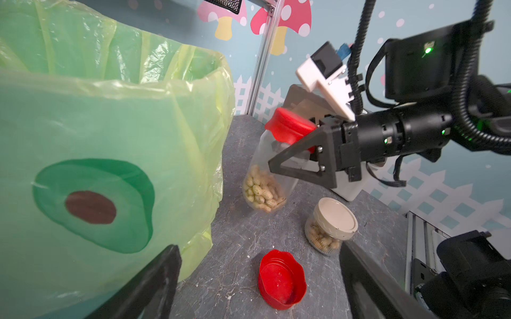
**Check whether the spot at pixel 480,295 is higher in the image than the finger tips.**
No.

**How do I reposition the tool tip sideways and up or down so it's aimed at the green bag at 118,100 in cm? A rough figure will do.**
5 centimeters to the left / 8 centimeters up.

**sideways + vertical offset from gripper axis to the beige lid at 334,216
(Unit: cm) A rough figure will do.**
14 centimeters to the right / 16 centimeters down.

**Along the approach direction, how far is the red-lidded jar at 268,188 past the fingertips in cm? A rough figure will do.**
15 centimeters.

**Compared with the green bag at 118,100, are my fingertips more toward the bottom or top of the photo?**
Bottom.

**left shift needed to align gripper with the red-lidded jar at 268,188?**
No.

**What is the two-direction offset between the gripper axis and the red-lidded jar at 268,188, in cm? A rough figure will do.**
2 centimeters to the right / 7 centimeters down.

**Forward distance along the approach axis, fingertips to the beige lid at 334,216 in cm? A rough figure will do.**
19 centimeters.

